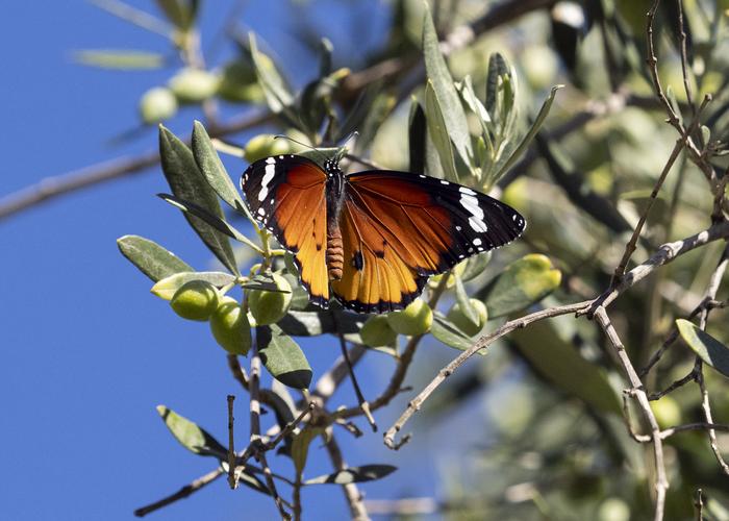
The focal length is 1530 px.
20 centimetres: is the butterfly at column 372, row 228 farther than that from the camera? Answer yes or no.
yes
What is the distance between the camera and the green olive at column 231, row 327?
35.4 centimetres
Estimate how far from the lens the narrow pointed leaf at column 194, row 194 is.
36.7 centimetres
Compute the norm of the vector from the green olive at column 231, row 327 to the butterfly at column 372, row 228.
5.5 centimetres
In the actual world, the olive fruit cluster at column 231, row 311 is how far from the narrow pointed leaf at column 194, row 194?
3.2 centimetres
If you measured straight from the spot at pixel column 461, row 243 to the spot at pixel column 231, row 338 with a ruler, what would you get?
6.3 centimetres
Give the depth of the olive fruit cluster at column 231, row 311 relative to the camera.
35.5 centimetres
